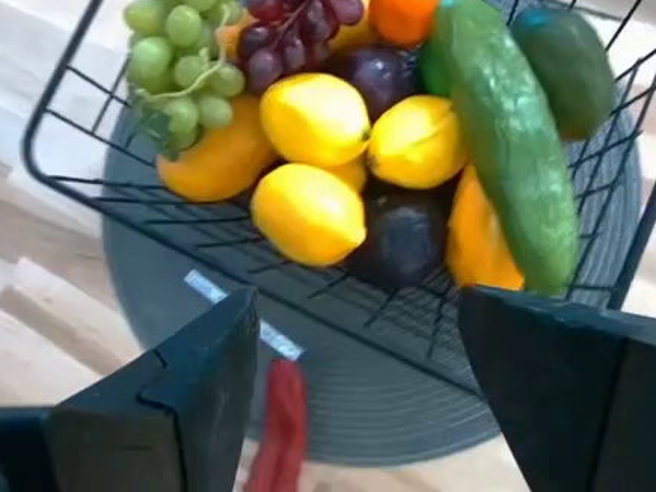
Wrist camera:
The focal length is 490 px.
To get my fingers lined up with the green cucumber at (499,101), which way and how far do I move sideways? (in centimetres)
8.1 cm to the right
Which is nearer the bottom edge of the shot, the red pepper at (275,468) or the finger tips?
The red pepper at (275,468)
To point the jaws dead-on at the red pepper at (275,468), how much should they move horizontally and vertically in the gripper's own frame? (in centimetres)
3.6 cm to the left, 18.4 cm down
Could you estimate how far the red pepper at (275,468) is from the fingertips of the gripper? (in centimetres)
Roughly 22.6 cm
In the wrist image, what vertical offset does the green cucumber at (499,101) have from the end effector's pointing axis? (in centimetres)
2.6 cm up
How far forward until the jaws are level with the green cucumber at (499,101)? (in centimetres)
Roughly 15.6 cm
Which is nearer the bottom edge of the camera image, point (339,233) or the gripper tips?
The gripper tips
